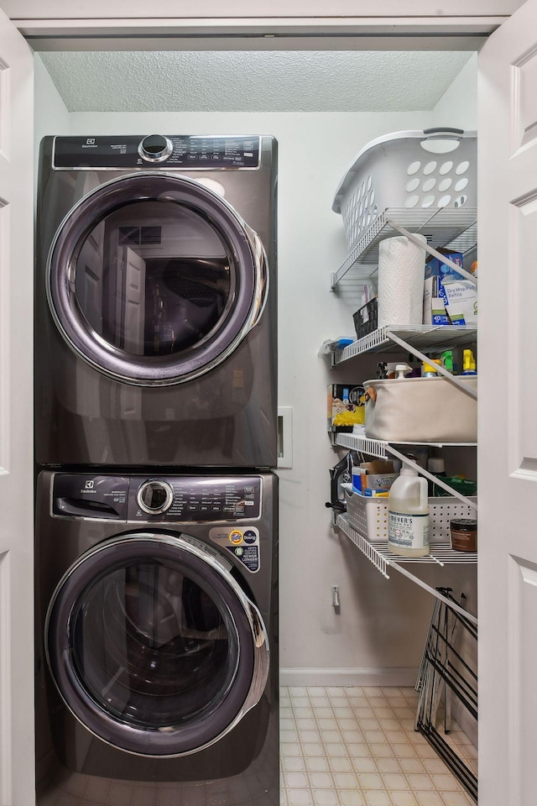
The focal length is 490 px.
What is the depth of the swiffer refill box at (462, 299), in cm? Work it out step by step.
Edge pixels: (459, 280), (459, 325)
True span ≈ 13.2 cm
Apparent span = 325 - 280 = 45 px
Distance from the camera = focal length * true span / apparent span = 490 * 13.2 / 45 = 143.7 cm
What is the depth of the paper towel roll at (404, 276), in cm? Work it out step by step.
Edge pixels: (402, 236), (398, 326)
True span ≈ 26.4 cm
Apparent span = sqrt((402 - 398)^2 + (326 - 236)^2) = 90 px
Distance from the camera = focal length * true span / apparent span = 490 * 26.4 / 90 = 143.7 cm
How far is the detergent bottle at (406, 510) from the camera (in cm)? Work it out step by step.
Edge pixels: (412, 463), (411, 557)
True span ≈ 26.9 cm
Apparent span = sqrt((412 - 411)^2 + (557 - 463)^2) = 94 px
Distance from the camera = focal length * true span / apparent span = 490 * 26.9 / 94 = 140.2 cm
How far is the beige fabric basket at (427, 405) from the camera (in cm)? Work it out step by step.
Edge pixels: (365, 411), (477, 409)
True span ≈ 31.3 cm
Apparent span = sqrt((477 - 365)^2 + (411 - 409)^2) = 112 px
Distance from the camera = focal length * true span / apparent span = 490 * 31.3 / 112 = 136.9 cm
